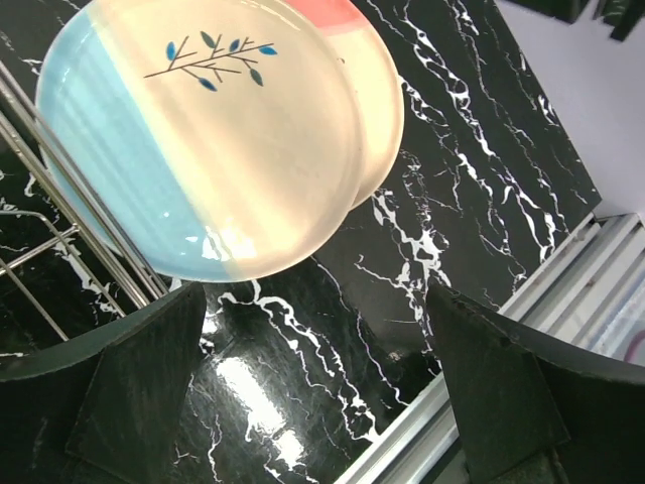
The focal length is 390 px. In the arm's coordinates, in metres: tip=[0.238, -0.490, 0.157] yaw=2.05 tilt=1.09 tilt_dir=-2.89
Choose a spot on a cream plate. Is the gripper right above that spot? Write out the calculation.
Cream plate: at (207, 115)
Going straight down, the gripper lands at: (239, 305)
Error right in the picture ≈ -0.033 m
Error up in the picture ≈ 0.132 m
Picture right, in the arm's axes = (cos(yaw), sin(yaw)) = (cos(2.05), sin(2.05)) = (-0.461, 0.887)
Picture up, in the arm's axes = (-sin(yaw), cos(yaw)) = (-0.887, -0.461)
Move = error right · picture right + error up · picture up = -0.033 · (-0.461, 0.887) + 0.132 · (-0.887, -0.461) = (-0.102, -0.090) m
Target = tip + move = (0.238, -0.490) + (-0.102, -0.090) = (0.136, -0.580) m
Length of the move = √((-0.102)² + (-0.090)²) = 0.136 m
Lined up (within 0.02 m)? 0.136 ≥ 0.02, so no
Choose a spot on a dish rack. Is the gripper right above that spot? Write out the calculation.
Dish rack: at (144, 286)
Going straight down, the gripper lands at: (239, 305)
Error right in the picture ≈ -0.062 m
Error up in the picture ≈ 0.010 m
Picture right, in the arm's axes = (cos(yaw), sin(yaw)) = (cos(2.05), sin(2.05)) = (-0.461, 0.887)
Picture up, in the arm's axes = (-sin(yaw), cos(yaw)) = (-0.887, -0.461)
Move = error right · picture right + error up · picture up = -0.062 · (-0.461, 0.887) + 0.010 · (-0.887, -0.461) = (0.020, -0.060) m
Target = tip + move = (0.238, -0.490) + (0.020, -0.060) = (0.258, -0.550) m
Length of the move = √(0.020² + (-0.060)²) = 0.063 m
Lined up (within 0.02 m)? 0.063 ≥ 0.02, so no
